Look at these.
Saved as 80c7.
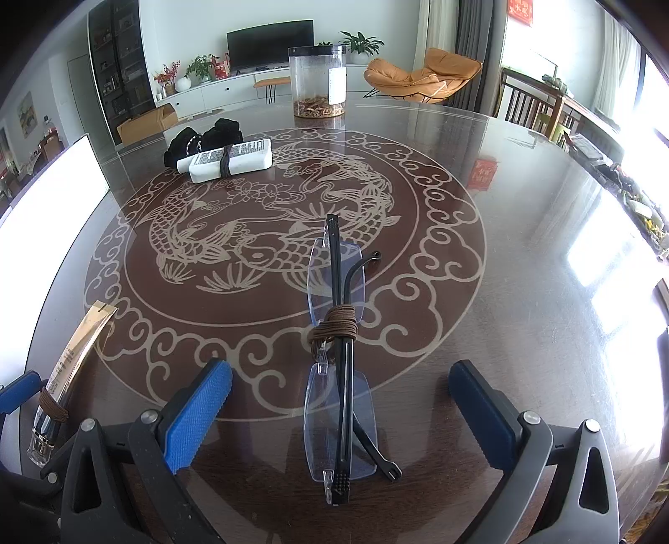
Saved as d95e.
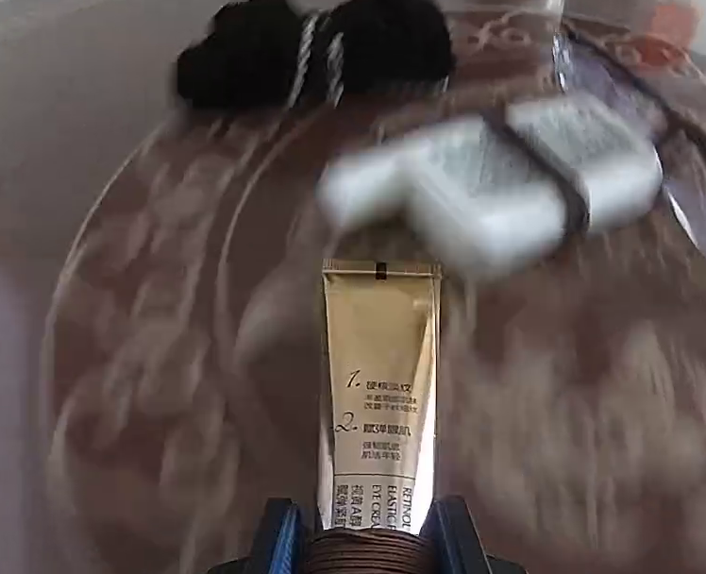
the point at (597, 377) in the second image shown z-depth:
13.2 centimetres
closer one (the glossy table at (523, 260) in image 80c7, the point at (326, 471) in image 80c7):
the point at (326, 471) in image 80c7
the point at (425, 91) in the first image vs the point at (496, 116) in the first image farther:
the point at (496, 116) in the first image
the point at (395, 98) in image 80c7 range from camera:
145.0 centimetres
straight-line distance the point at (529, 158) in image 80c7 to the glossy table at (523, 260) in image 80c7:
28.6 centimetres
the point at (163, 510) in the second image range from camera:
11.5 centimetres
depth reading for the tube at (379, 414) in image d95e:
10.6 centimetres
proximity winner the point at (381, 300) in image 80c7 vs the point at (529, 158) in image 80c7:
the point at (381, 300) in image 80c7
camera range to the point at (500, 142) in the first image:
31.7 centimetres
